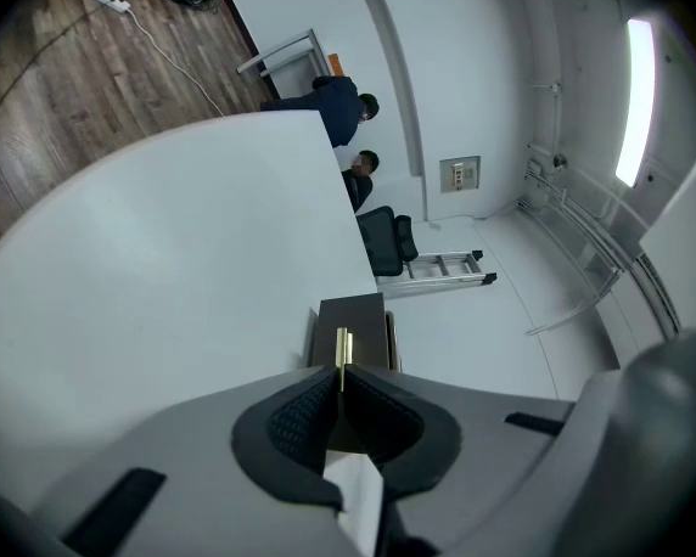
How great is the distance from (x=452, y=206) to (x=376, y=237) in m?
1.832

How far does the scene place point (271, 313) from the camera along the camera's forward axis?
0.384 feet

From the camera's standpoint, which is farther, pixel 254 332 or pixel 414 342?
pixel 414 342

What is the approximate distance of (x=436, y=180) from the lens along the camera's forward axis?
6.966ft

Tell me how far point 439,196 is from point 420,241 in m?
0.698

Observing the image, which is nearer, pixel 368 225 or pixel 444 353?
pixel 368 225

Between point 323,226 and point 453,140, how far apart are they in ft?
8.235

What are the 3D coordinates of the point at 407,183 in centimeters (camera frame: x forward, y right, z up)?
(222.1, 79.0, 126.3)

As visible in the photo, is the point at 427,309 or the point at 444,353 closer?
the point at 444,353

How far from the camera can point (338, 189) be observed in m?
0.375

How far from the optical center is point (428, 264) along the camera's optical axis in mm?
2068

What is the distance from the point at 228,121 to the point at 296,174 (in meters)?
0.100

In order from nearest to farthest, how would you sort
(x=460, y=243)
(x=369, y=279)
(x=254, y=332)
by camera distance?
(x=254, y=332)
(x=369, y=279)
(x=460, y=243)

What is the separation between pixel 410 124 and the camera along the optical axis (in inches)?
67.15

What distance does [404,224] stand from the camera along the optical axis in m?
1.364

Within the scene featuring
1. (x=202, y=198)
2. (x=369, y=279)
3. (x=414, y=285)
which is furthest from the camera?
(x=414, y=285)

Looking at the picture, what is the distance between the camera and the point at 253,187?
0.112 metres

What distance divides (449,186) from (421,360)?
2192mm

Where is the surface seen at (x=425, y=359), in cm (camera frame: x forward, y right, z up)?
(153.1, 70.3, -73.3)

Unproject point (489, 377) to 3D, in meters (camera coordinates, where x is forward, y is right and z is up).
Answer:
(1.250, 1.216, -0.846)

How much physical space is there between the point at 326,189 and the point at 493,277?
208.9 cm

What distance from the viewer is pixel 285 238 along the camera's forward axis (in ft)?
0.484

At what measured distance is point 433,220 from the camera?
2.585m
